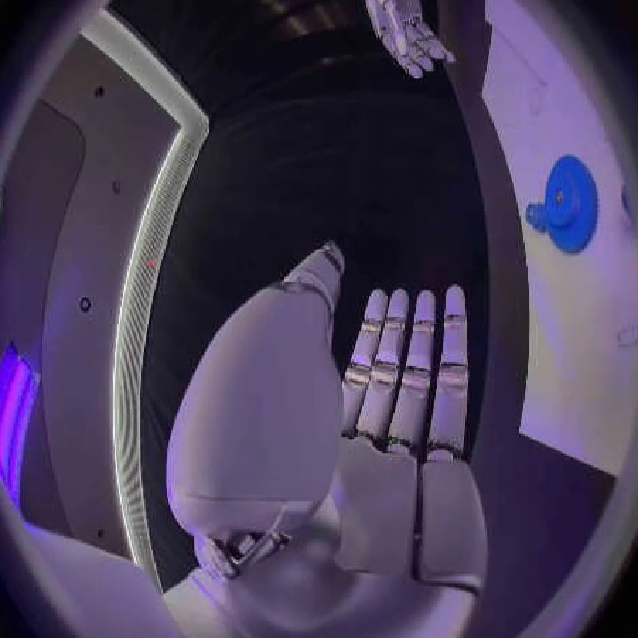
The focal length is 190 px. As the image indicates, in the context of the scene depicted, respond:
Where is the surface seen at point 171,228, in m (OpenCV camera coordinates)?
(-1.059, -0.533, 1.096)

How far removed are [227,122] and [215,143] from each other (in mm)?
178

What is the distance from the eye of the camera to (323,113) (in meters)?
0.73

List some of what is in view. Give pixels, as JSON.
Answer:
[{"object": "board", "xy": [567, 310]}]

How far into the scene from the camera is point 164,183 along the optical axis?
1.02m

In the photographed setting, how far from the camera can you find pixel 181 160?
1.06 meters

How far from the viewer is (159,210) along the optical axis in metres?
1.03

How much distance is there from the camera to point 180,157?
3.453 feet

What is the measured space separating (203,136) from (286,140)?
0.97 meters

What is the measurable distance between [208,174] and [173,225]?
40.1 centimetres

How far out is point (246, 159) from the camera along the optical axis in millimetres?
862

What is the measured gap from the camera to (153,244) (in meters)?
1.04

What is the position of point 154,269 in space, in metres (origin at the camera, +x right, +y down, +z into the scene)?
(-1.150, -0.288, 1.045)

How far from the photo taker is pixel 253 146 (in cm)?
86.0
